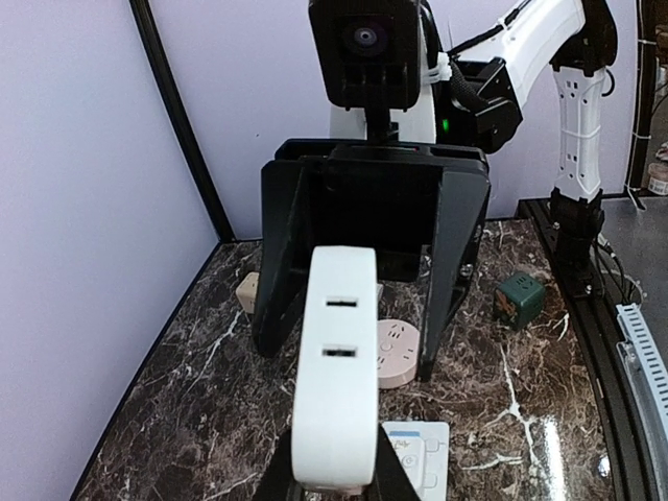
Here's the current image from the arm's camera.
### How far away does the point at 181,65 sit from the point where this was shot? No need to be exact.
~27 in

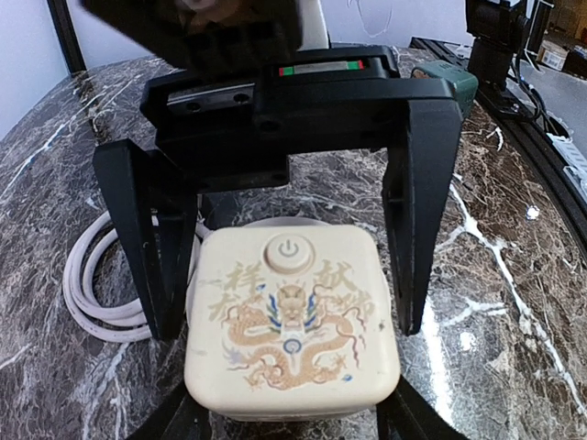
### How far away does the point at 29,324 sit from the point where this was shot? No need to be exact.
~6 in

